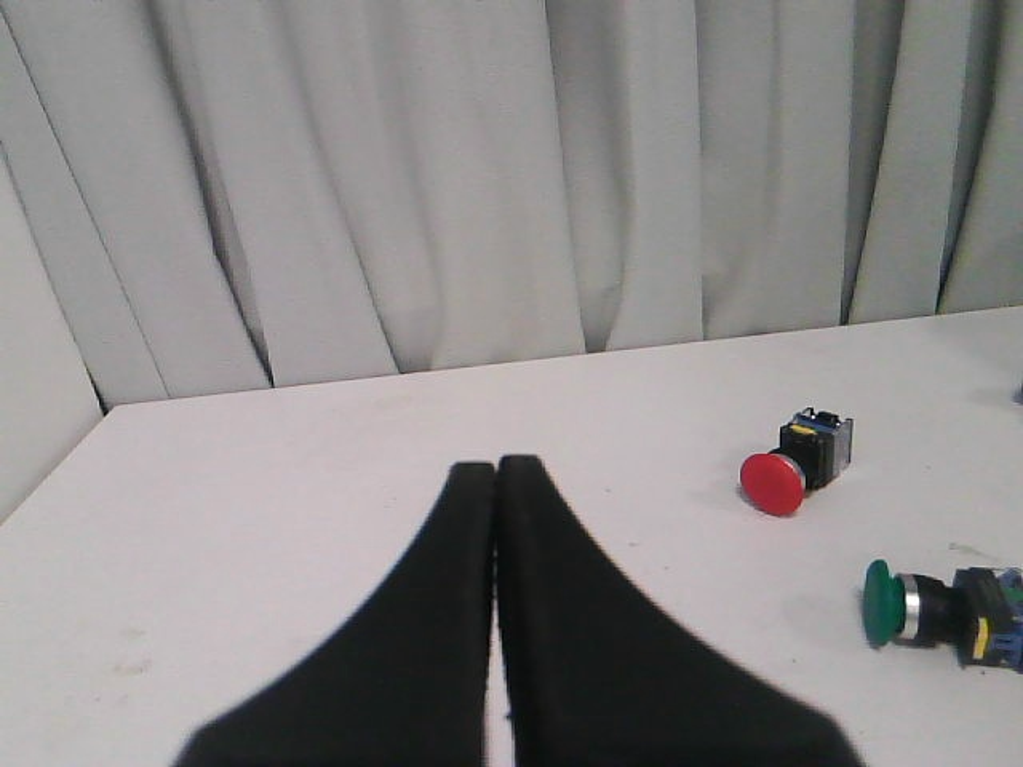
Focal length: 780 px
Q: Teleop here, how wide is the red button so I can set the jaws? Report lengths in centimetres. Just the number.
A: 3.8
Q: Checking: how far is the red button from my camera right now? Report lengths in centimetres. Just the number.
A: 47.3
